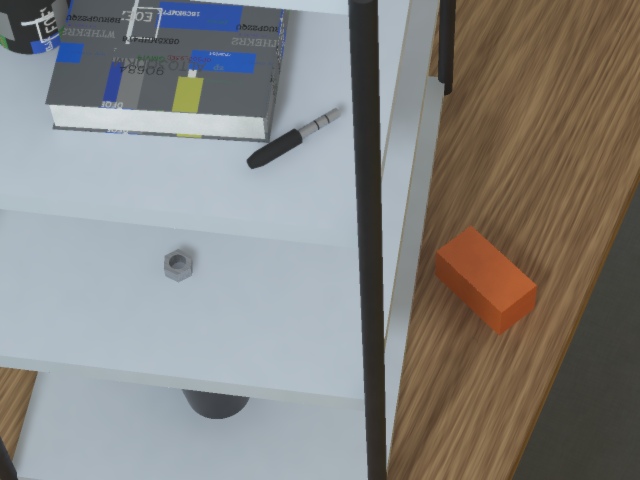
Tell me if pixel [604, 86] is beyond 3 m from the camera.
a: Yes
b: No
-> b
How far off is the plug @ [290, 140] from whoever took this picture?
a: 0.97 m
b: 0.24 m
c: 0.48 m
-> a
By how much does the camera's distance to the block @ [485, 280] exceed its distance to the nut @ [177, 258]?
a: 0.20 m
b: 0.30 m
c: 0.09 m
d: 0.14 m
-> a
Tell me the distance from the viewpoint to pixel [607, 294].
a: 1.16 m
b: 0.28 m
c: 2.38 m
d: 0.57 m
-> c
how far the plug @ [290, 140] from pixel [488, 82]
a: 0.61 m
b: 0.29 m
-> a
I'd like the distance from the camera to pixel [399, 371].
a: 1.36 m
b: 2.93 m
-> a
